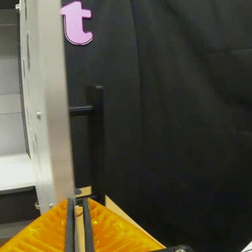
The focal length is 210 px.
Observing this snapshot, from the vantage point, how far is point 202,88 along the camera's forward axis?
3.756ft

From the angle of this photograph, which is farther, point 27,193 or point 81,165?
point 81,165

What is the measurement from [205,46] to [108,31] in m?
0.640

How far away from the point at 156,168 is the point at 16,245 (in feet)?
4.894

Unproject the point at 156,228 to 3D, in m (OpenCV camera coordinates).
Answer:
(0.287, 0.922, 1.510)

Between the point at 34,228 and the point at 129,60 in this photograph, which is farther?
the point at 129,60

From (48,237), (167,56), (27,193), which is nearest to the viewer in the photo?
(48,237)

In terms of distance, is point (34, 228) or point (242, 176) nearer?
point (34, 228)

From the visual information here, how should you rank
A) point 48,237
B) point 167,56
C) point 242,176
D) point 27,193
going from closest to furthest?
point 48,237 → point 27,193 → point 242,176 → point 167,56

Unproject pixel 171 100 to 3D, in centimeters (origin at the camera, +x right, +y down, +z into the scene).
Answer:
(30.1, -18.1, 137.4)

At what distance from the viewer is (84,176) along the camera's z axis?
1252 millimetres

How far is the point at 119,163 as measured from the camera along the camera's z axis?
1.422m

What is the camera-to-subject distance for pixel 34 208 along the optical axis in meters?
0.611

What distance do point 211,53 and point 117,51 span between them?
0.615m

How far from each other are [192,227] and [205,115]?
834mm

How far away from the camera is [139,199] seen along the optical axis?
5.316ft

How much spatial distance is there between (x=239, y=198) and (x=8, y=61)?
129.6 cm

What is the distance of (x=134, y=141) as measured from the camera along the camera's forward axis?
1.481 meters

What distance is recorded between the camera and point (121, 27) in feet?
4.417

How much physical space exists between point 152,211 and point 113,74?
119.8cm

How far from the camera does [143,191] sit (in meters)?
1.587

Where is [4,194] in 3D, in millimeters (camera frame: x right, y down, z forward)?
(-437, 310, 671)

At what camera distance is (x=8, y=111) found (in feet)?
2.178
